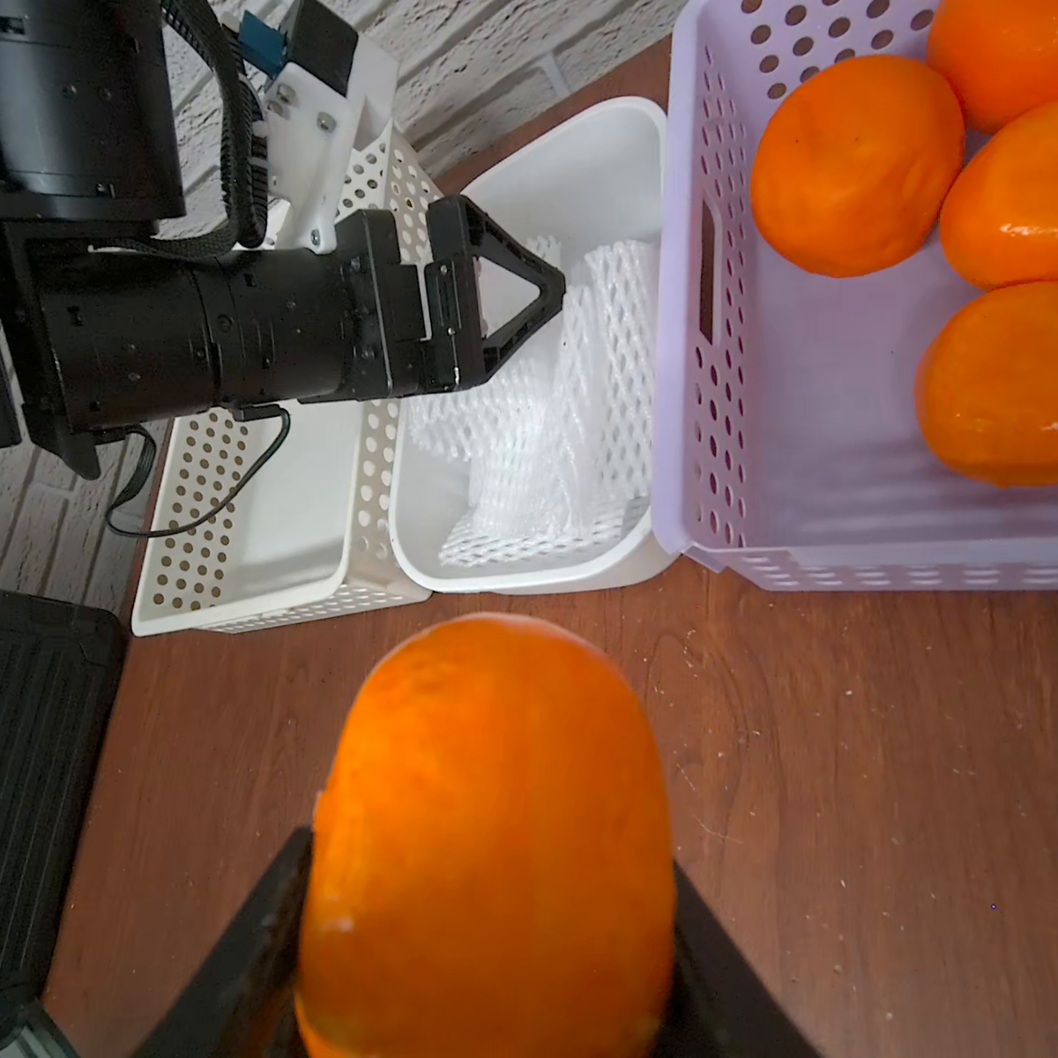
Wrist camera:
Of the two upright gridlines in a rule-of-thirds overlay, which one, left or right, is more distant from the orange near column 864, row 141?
left
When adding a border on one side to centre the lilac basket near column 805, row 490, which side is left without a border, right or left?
left
